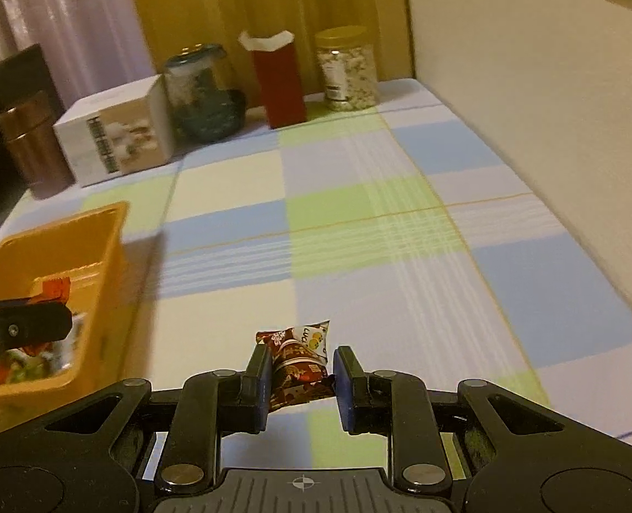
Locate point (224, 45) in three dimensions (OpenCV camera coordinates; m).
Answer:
(-0.171, -0.402, 0.697)

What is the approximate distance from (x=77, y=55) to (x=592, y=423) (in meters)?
1.867

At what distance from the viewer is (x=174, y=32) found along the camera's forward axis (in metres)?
0.664

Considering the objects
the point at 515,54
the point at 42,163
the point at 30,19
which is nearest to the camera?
the point at 515,54

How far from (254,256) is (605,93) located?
0.388 meters

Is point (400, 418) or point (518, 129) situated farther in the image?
point (518, 129)

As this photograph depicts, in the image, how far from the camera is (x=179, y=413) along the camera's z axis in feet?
0.246

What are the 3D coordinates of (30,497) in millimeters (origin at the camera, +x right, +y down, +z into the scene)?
(-42, 36, 42)

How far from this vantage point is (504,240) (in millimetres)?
393

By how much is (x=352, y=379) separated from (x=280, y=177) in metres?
0.484

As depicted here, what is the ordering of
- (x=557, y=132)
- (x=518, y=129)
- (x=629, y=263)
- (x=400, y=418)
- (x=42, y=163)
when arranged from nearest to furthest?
(x=400, y=418)
(x=629, y=263)
(x=557, y=132)
(x=518, y=129)
(x=42, y=163)

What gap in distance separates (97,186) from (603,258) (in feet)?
2.494

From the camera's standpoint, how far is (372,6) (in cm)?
68.3

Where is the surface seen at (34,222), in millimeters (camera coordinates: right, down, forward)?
(-502, -62, 612)

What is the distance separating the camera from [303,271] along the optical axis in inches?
16.23

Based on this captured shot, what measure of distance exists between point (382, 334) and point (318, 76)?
23.64 inches

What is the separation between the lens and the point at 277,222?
481 millimetres

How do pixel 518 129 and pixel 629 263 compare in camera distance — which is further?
pixel 518 129

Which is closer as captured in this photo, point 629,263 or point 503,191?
point 629,263

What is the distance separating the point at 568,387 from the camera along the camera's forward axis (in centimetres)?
26.0

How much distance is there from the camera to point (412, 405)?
8.0cm

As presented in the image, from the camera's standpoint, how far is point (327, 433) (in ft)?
0.906

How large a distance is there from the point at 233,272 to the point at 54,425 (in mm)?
366
